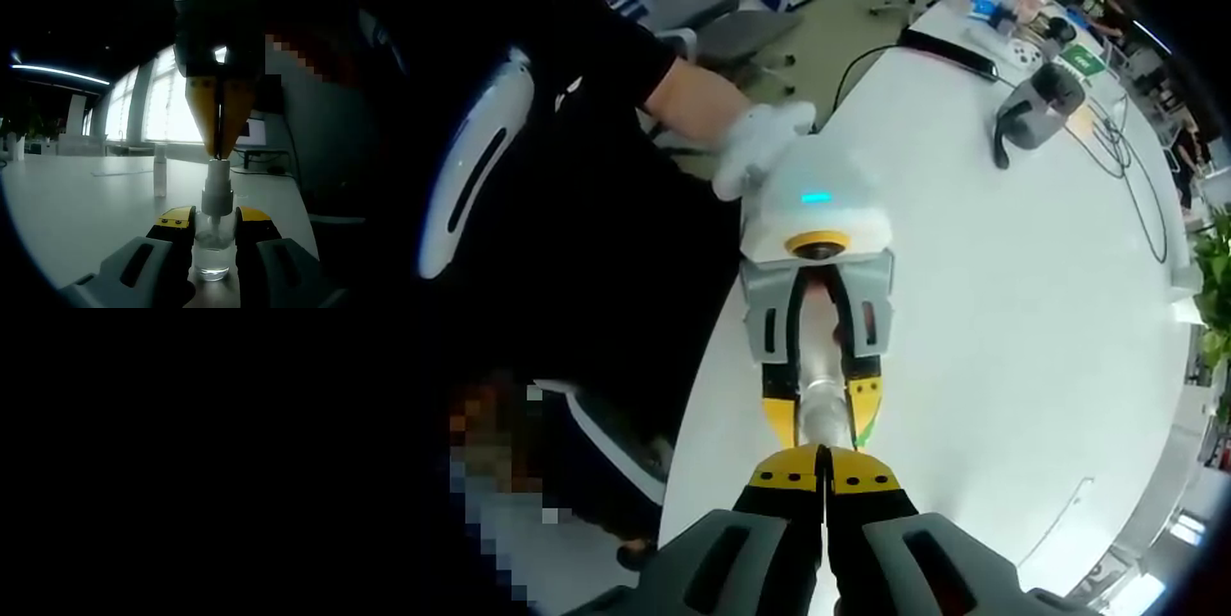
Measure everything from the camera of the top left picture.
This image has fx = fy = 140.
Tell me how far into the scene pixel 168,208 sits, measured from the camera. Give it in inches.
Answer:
9.4 inches
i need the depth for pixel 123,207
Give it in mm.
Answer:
206 millimeters
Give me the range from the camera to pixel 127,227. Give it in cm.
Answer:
14.4 centimeters
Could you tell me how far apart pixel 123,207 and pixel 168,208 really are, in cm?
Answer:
8.8 centimeters
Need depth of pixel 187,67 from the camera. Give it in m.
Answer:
0.084 meters
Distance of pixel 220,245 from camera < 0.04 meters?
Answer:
Nope
